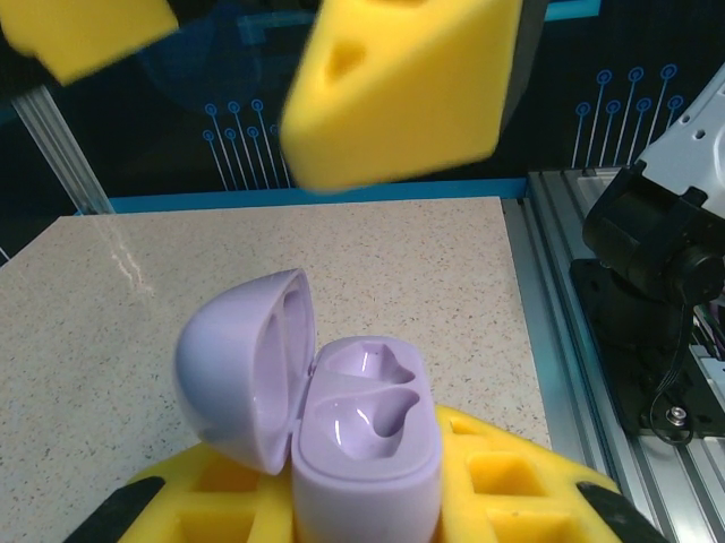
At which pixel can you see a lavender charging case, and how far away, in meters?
[351, 434], 0.062 meters

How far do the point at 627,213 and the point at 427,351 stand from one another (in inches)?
7.81

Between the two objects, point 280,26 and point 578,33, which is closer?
point 578,33

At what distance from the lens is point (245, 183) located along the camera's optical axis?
0.72 m

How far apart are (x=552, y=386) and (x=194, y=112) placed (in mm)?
601

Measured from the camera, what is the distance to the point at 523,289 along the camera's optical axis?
47.2 centimetres

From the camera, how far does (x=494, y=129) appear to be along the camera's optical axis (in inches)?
2.80

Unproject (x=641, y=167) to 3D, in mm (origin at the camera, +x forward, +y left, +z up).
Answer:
(306, -196, 72)

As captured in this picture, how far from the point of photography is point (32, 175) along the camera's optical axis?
67.7 centimetres

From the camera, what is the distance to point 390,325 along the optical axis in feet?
1.45

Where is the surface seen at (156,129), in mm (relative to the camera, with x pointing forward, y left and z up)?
(680, 319, 220)

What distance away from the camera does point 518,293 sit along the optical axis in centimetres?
45.1

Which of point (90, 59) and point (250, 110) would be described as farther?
point (250, 110)

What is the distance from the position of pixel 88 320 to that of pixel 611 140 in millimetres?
701

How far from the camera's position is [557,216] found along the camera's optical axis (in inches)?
21.43

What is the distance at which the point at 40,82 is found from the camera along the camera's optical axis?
9.9cm

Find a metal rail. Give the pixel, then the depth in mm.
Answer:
(566,294), 442 mm

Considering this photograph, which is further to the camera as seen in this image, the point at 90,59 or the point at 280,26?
the point at 280,26

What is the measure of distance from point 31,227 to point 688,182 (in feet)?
2.69
